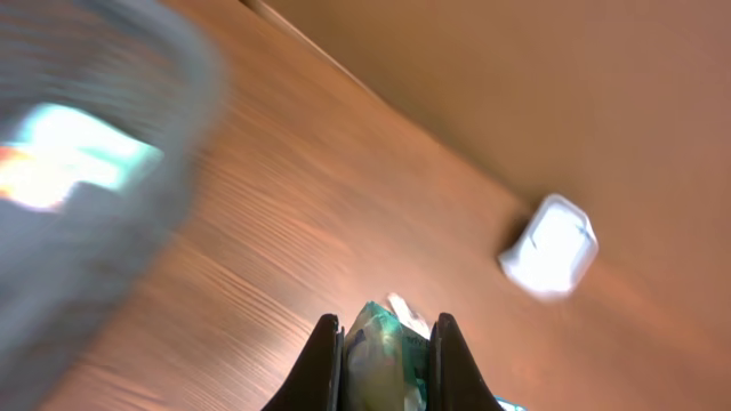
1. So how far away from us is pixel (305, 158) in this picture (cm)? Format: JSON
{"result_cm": 58.3}
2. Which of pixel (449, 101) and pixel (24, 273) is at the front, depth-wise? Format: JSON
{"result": "pixel (24, 273)"}
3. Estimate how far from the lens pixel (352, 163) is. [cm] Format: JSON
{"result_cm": 60.4}
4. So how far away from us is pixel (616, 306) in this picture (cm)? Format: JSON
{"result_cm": 66.5}
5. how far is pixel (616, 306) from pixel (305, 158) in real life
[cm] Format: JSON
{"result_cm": 61.0}
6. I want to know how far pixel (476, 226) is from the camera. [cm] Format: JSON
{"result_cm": 63.3}
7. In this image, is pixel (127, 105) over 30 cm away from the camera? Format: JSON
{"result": true}
